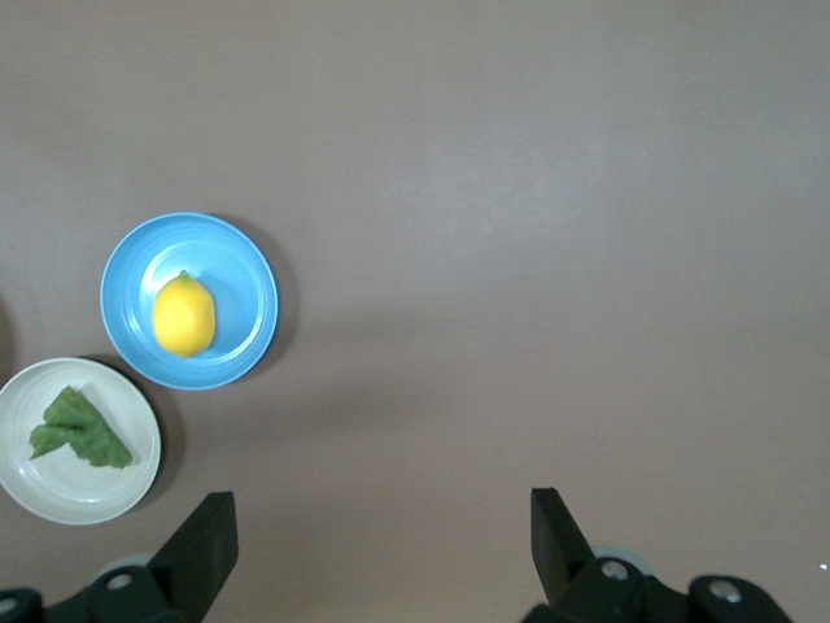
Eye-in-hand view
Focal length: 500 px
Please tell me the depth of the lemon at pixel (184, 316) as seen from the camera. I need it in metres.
Approximately 0.516 metres.
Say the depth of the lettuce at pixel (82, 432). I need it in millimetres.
About 582 millimetres.
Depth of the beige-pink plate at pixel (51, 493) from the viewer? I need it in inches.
The camera is 23.5 inches from the beige-pink plate at pixel (51, 493).
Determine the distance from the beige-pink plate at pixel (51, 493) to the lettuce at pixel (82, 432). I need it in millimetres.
Estimated: 91 millimetres.
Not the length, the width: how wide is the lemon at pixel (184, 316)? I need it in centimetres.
Close to 7.3 centimetres.
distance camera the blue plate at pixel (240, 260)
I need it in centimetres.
Looks like 56.5 centimetres.
